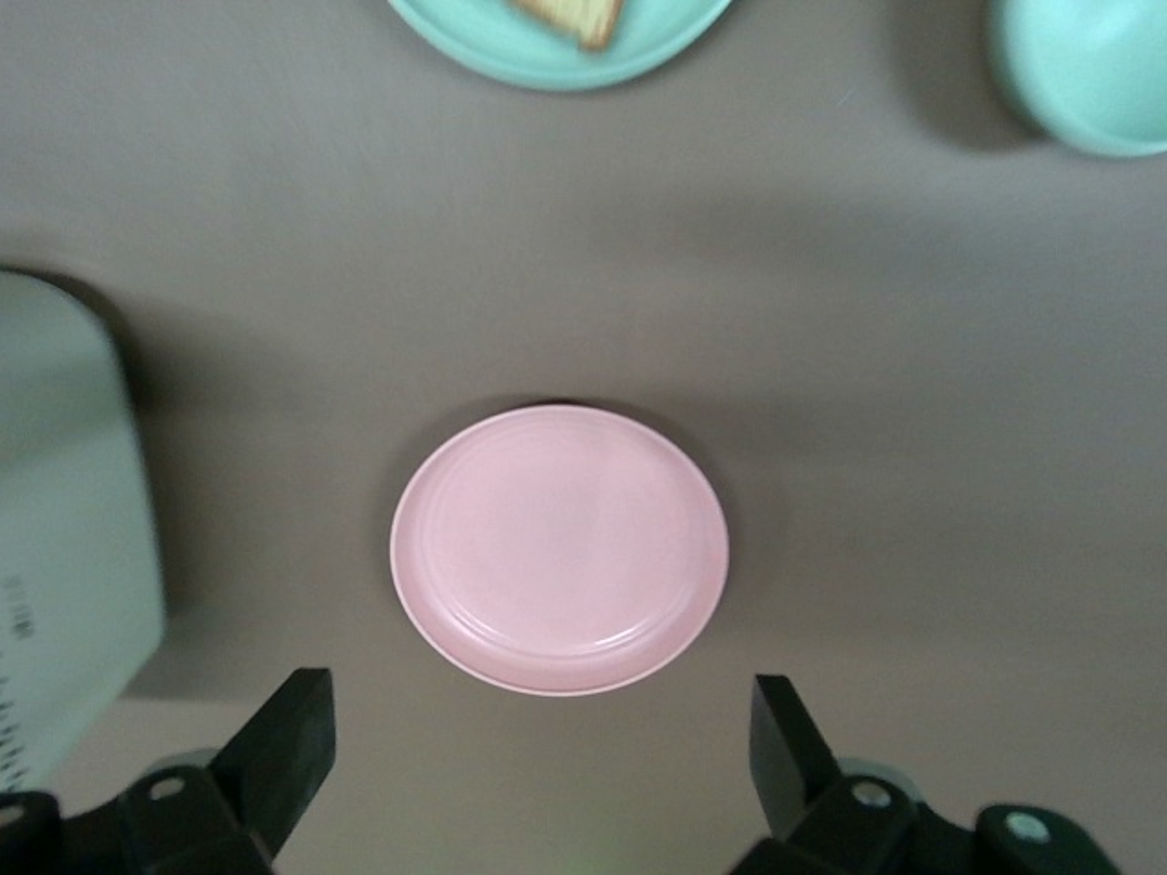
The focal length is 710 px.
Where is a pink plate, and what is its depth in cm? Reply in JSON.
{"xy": [560, 542], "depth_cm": 44.0}
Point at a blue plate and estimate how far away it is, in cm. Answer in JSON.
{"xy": [493, 37], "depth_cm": 32.4}
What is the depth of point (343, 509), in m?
0.432
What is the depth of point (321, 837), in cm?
54.0
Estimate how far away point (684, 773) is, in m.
0.521
